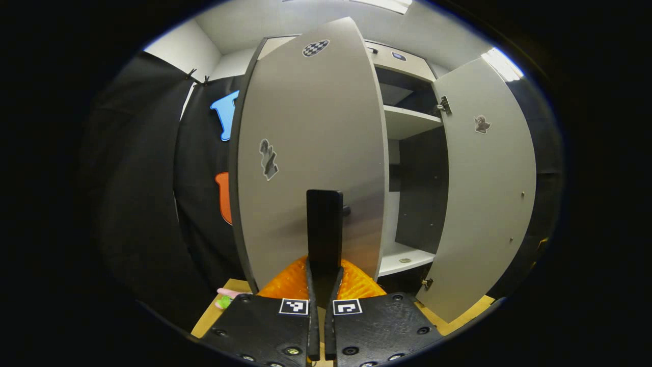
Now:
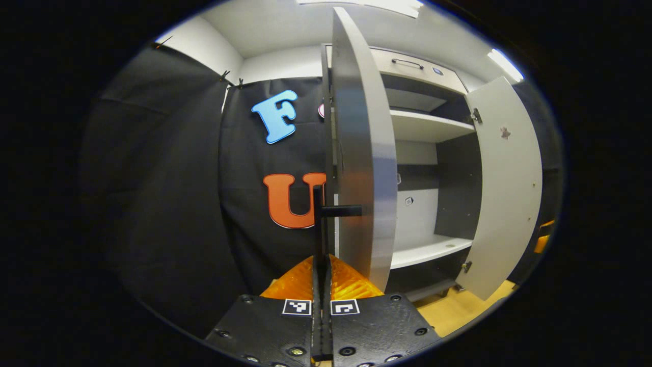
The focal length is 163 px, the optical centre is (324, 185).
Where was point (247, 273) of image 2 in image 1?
[206, 271]
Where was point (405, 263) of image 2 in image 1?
hidden
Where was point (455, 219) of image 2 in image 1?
[416, 228]
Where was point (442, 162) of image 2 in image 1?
[405, 161]
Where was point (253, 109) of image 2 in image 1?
[212, 106]
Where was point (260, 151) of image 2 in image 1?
[214, 148]
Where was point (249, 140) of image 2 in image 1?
[205, 137]
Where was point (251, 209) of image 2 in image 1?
[204, 207]
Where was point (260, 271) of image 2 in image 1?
[217, 269]
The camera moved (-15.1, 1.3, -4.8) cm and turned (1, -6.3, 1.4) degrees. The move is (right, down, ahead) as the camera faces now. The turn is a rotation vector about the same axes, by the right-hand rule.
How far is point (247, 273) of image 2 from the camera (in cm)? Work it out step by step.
Match in image 1: (206, 271)
Lens distortion: too large to triangulate
Depth by eye ≈ 75.5 cm
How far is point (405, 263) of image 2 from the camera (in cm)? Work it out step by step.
Match in image 1: hidden, so can't triangulate
Depth by eye ≈ 36.1 cm
